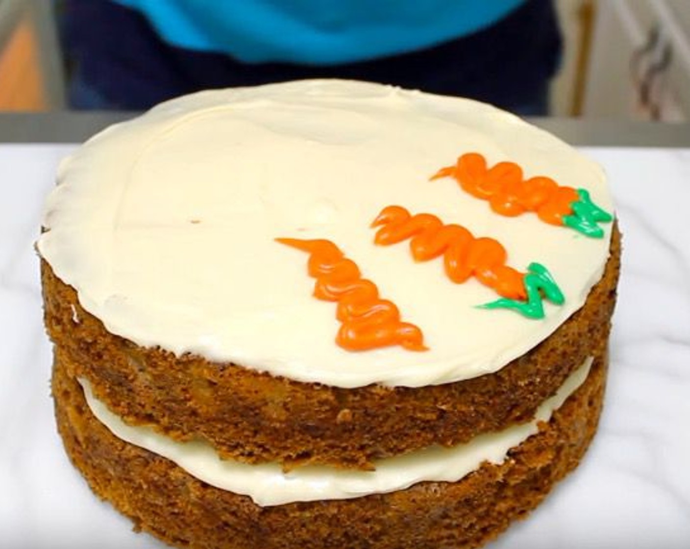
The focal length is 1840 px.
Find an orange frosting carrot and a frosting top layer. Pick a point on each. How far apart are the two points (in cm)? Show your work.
Orange frosting carrot: at (511, 188), depth ≈ 73.1 cm
Frosting top layer: at (306, 179), depth ≈ 73.4 cm
Difference across the image ≈ 8.2 cm
Depth difference = 73.4 - 73.1 = 0.3 cm
Straight-line distance = √(difference across the image² + depth difference²) = √(8.2² + 0.3²) = 8.2 cm
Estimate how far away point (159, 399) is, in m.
0.67
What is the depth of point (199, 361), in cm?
65.0
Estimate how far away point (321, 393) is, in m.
0.64
